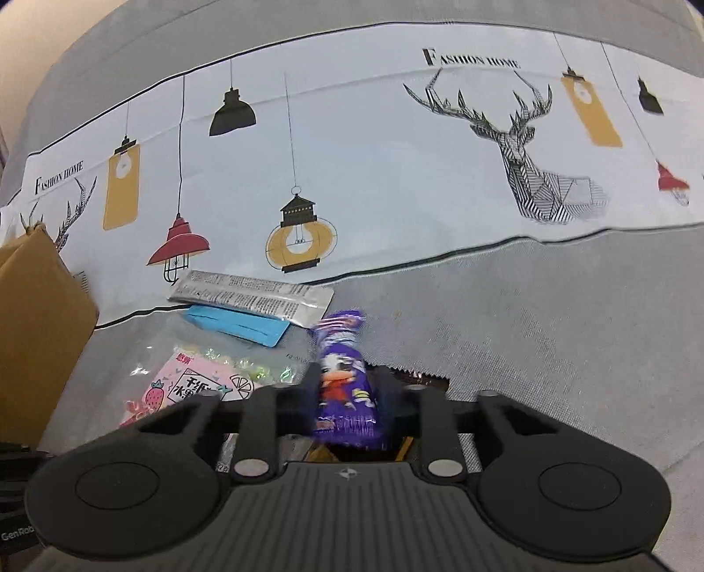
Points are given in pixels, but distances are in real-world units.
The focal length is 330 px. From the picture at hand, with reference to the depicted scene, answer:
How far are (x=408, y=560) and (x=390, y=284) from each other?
0.21 metres

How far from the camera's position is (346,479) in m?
0.06

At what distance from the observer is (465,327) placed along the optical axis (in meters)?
0.20

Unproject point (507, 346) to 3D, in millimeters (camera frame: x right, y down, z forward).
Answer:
(95, 30, 184)

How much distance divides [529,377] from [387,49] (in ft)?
1.21

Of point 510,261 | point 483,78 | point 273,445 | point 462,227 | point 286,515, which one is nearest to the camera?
point 286,515

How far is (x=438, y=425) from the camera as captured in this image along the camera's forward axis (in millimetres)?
74

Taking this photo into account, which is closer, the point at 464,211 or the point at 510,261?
the point at 510,261

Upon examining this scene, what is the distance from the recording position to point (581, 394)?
147mm

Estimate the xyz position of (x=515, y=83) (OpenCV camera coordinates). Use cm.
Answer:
(19.4, -25.3, 29.3)

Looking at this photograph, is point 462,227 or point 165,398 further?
point 462,227

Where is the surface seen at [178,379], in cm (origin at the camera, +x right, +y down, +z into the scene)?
(-11.3, 5.4, 18.8)

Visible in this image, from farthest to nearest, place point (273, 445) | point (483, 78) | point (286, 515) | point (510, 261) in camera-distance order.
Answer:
1. point (483, 78)
2. point (510, 261)
3. point (273, 445)
4. point (286, 515)

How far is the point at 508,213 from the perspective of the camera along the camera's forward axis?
0.878ft

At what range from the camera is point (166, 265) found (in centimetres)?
30.1

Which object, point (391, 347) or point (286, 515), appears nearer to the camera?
point (286, 515)

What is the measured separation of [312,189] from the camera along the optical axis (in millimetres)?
297

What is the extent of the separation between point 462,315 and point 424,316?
25 millimetres

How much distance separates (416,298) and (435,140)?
0.17m

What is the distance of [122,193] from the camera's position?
0.32 m

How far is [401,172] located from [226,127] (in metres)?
0.20

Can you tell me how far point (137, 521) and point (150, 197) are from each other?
0.38 m

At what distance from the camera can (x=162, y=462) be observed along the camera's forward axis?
0.05m
